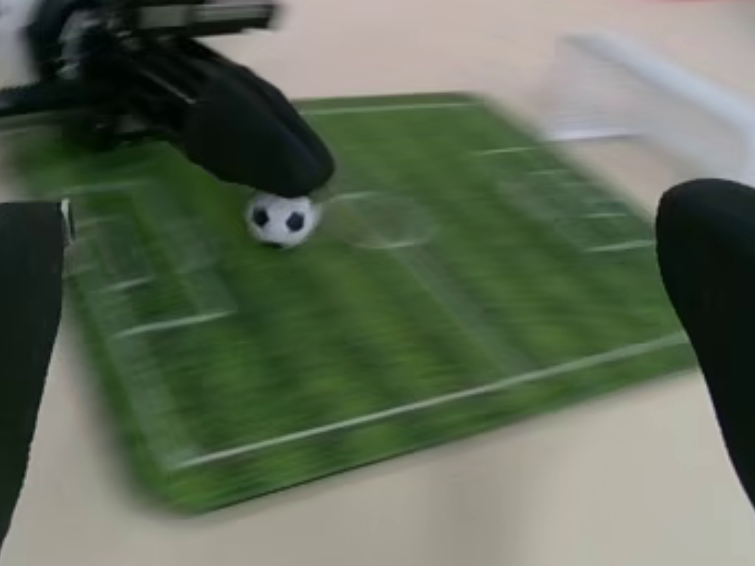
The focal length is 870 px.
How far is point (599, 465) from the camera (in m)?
0.218
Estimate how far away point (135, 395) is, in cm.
21.1
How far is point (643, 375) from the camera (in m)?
0.253
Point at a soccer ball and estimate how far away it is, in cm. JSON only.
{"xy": [282, 221], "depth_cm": 27.3}
